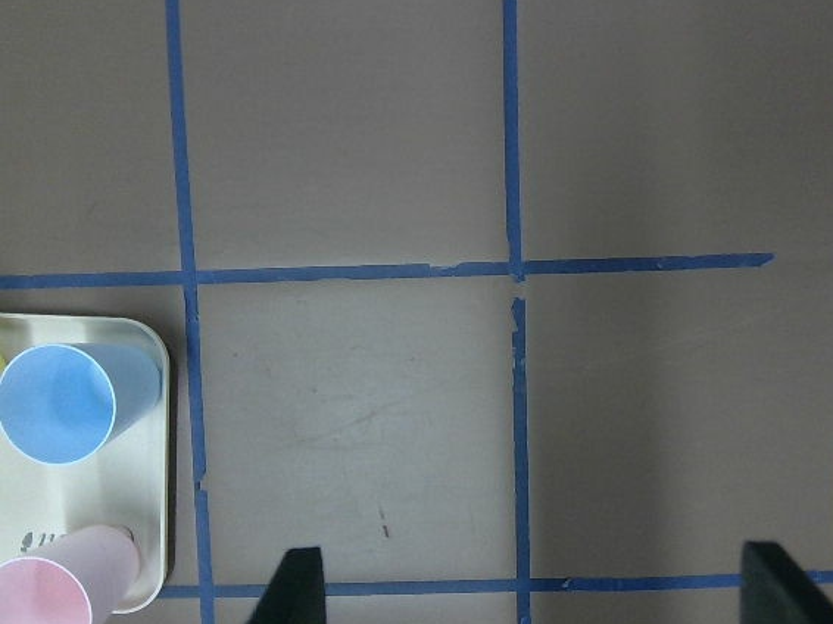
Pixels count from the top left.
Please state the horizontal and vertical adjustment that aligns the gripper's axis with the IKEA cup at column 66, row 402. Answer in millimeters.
You'd move 301 mm left and 40 mm down.
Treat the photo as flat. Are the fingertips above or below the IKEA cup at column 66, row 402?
The fingertips appear below the IKEA cup at column 66, row 402 in the photo.
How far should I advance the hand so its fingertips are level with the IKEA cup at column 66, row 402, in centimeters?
I'd say 31.3 cm.
